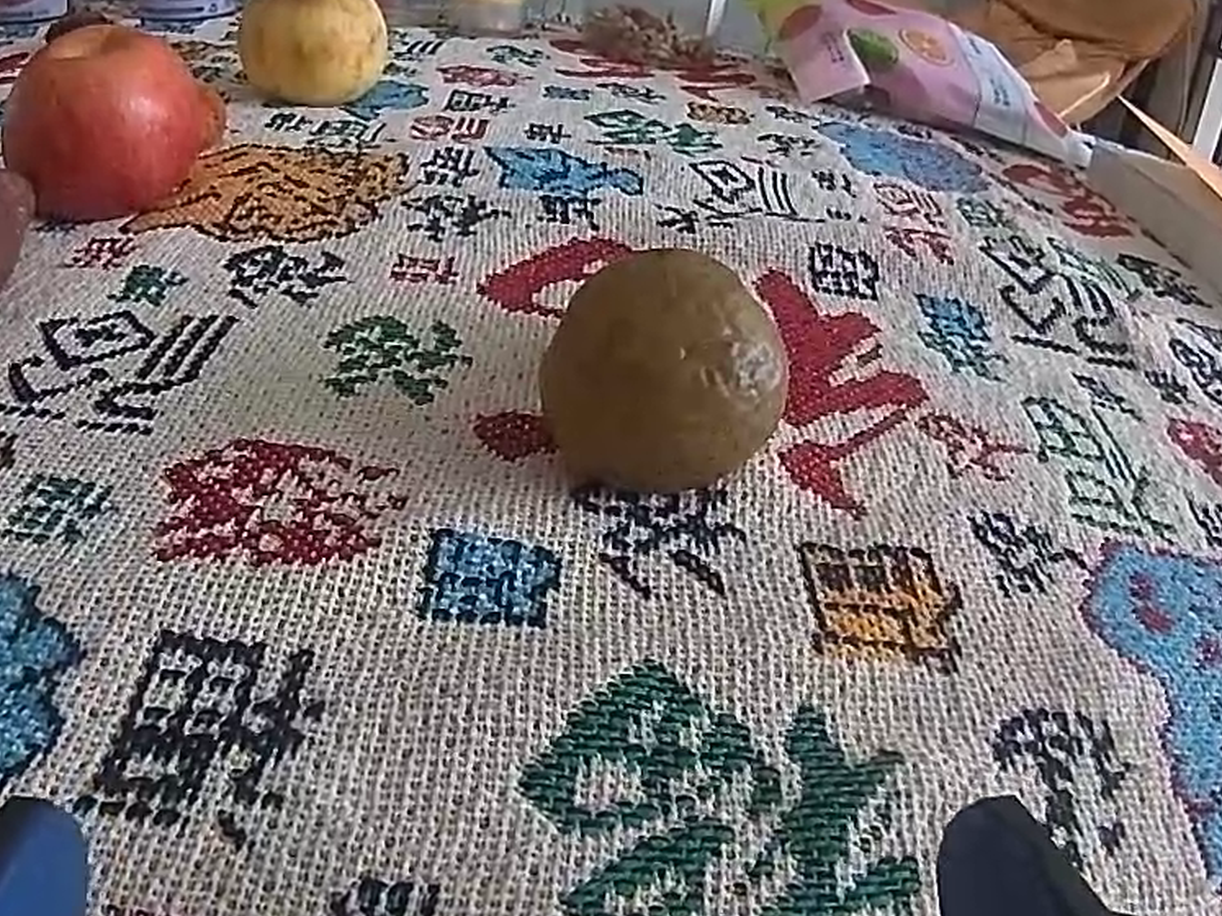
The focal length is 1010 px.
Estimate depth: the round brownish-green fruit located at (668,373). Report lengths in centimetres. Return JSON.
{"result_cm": 18.3}
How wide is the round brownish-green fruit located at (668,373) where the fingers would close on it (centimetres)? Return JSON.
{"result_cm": 4.8}
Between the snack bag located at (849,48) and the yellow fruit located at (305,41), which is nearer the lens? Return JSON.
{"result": "yellow fruit"}
